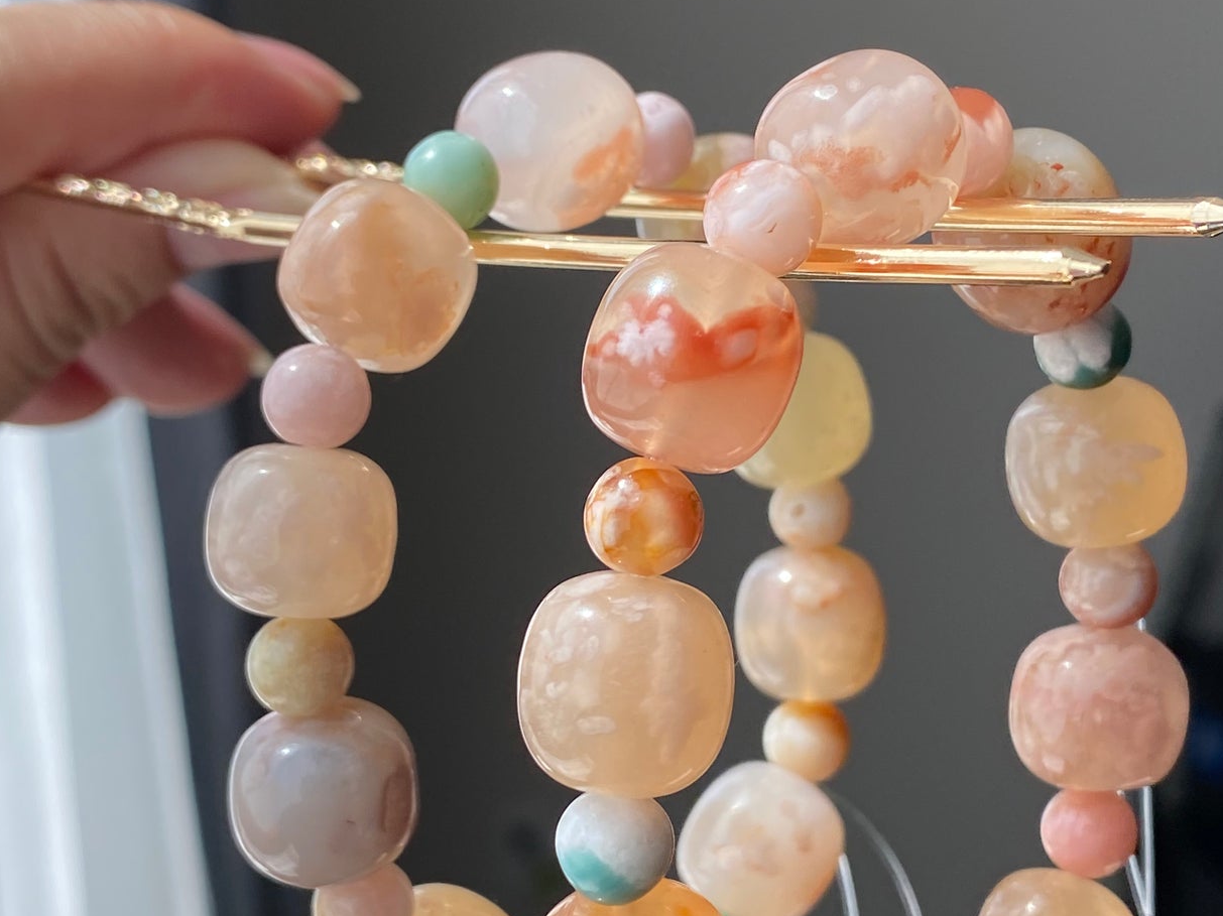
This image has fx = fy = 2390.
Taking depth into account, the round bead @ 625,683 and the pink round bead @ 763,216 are 0.03m apart.
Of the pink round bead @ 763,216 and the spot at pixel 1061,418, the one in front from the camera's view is the pink round bead @ 763,216.
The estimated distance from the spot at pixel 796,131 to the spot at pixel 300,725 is 0.06m.
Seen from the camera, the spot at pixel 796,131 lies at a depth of 0.17m.
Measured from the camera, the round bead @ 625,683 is 0.16m away.
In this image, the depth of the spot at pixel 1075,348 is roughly 0.19m.
